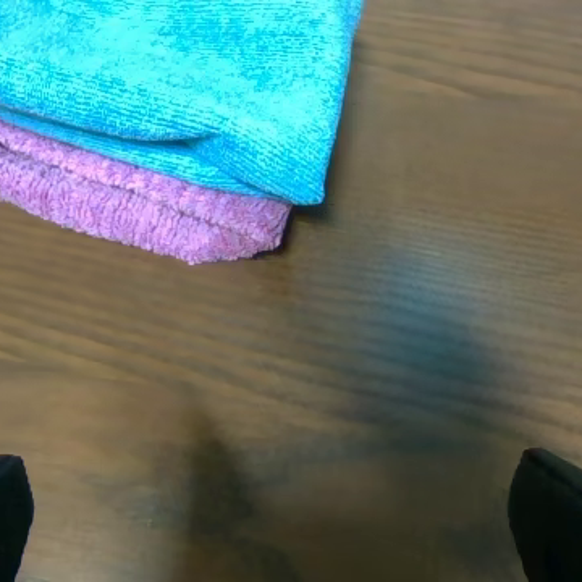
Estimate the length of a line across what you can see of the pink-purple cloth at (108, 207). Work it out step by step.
Actual size ≈ 3.3 cm
Endpoints: (99, 237), (124, 162)
Size in pixels = √((124 - 99)² + (237 - 162)²) = 79 px
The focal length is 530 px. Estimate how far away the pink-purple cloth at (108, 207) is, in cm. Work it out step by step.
Depth = focal length × actual size / size in pixels = 530 × 3.3 / 79 = 22.1 cm
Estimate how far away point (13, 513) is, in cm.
9.4
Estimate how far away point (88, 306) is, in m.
0.212
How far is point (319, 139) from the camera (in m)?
0.191
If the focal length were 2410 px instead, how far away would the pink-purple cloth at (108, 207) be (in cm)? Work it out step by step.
Depth = focal length × actual size / size in pixels = 2410 × 3.3 / 79 = 100.7 cm
